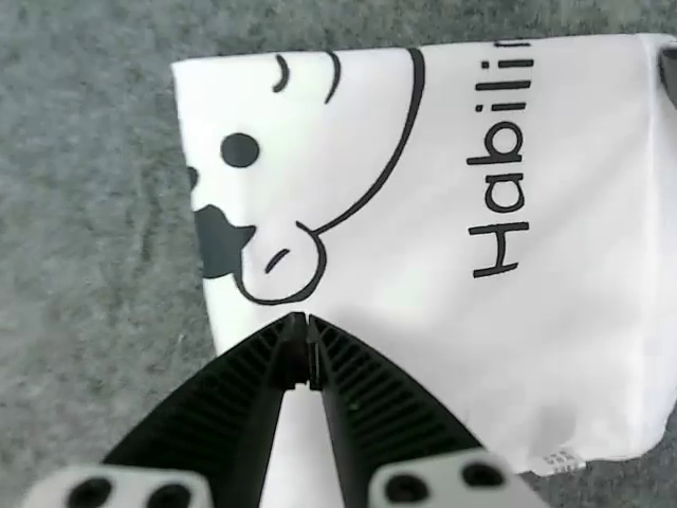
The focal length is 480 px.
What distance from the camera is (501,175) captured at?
0.531ft

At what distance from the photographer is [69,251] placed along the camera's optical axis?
15.7 centimetres

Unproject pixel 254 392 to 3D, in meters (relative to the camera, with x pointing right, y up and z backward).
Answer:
(-0.015, -0.030, -0.099)

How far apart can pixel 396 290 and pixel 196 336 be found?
0.07 metres

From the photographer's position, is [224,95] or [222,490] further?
[224,95]

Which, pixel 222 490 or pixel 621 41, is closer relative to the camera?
pixel 222 490

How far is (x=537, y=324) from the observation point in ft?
0.56

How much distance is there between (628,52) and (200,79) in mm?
144

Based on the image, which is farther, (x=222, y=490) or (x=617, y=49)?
(x=617, y=49)

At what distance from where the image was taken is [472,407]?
0.17m

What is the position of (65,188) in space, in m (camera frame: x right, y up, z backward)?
(-0.083, 0.019, -0.153)

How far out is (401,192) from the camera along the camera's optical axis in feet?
0.52

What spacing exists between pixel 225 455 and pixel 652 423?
171mm

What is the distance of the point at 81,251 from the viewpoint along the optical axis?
0.16 meters

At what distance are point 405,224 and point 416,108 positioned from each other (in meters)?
0.04

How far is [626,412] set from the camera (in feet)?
0.58

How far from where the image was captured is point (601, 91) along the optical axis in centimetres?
16.3

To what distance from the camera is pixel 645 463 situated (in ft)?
0.66

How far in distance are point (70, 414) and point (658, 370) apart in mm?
210

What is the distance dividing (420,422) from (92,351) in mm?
123

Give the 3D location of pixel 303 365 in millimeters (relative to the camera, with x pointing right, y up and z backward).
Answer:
(-6, -29, -119)
